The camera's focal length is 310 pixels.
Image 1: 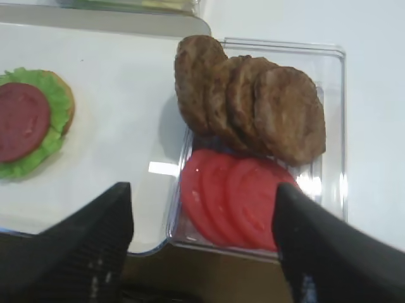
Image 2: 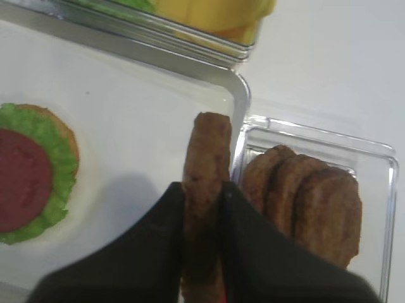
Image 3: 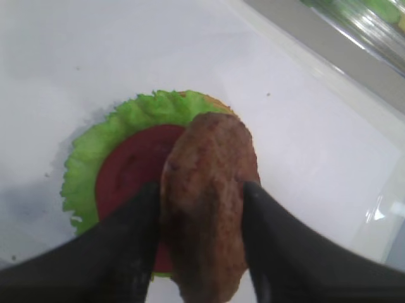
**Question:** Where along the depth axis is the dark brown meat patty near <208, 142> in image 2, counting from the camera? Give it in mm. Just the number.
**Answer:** 115

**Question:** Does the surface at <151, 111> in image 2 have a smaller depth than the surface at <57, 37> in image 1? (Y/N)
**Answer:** Y

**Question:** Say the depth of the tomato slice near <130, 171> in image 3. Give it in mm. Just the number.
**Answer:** 174

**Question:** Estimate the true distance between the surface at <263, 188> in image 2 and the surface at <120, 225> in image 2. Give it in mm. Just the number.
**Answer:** 133

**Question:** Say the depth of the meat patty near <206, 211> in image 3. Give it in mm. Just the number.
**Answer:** 112

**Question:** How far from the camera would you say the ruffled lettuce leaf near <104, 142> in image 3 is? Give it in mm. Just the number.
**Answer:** 176

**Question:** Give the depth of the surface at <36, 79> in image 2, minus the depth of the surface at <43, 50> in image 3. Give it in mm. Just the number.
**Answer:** 100

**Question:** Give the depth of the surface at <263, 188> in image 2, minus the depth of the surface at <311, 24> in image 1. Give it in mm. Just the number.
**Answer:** -113

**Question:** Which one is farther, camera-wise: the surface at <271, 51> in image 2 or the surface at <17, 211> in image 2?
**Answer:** surface at <271, 51> in image 2

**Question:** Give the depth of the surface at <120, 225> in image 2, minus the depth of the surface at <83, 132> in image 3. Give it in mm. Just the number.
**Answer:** 82

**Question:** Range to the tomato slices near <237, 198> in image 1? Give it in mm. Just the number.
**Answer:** 242

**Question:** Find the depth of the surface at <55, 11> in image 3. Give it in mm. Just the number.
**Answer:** 197

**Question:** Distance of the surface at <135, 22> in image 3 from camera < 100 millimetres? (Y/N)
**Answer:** N

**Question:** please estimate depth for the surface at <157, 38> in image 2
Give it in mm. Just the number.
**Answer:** 272

